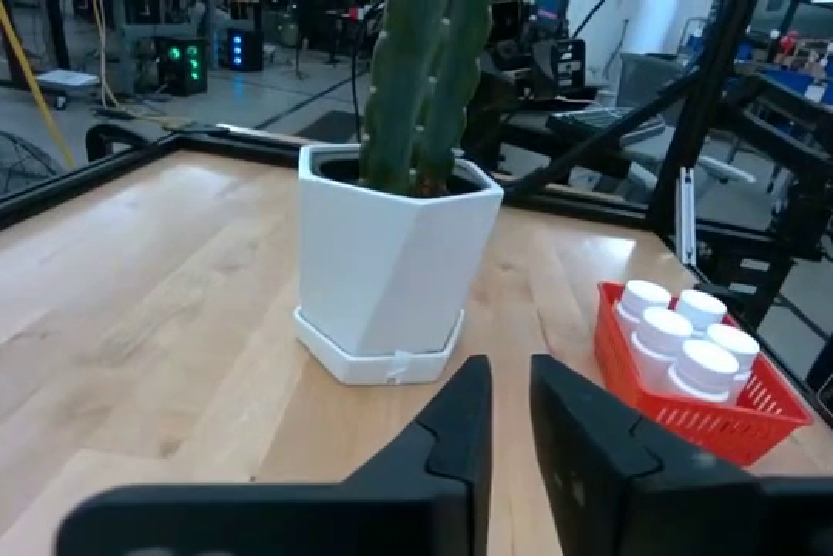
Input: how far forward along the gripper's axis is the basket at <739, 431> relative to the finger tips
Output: ~18.2 cm
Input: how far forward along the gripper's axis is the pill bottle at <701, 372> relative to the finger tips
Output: ~19.0 cm
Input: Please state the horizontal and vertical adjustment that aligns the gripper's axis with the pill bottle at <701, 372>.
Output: 14.7 cm to the right, then 11.1 cm down
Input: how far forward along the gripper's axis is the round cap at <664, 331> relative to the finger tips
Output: ~22.0 cm
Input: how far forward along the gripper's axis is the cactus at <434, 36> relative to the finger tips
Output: ~21.6 cm
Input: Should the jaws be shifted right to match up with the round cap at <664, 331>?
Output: yes
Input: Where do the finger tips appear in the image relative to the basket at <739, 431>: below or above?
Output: above
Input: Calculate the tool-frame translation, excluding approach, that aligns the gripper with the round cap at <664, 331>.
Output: 13.1 cm to the right, then 9.5 cm down
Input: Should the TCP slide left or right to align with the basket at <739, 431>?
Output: right
